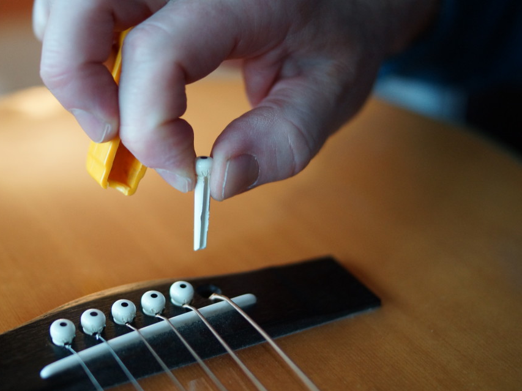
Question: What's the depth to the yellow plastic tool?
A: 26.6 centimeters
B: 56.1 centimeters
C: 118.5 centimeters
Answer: A

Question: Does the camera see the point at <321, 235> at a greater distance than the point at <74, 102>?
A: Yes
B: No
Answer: A

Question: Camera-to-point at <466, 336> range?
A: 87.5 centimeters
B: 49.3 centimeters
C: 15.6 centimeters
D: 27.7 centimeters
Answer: D

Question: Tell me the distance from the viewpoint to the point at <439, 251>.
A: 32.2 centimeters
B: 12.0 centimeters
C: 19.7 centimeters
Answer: A

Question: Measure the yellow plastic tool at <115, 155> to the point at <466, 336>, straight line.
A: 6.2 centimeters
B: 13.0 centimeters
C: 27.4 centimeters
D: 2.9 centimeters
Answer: B

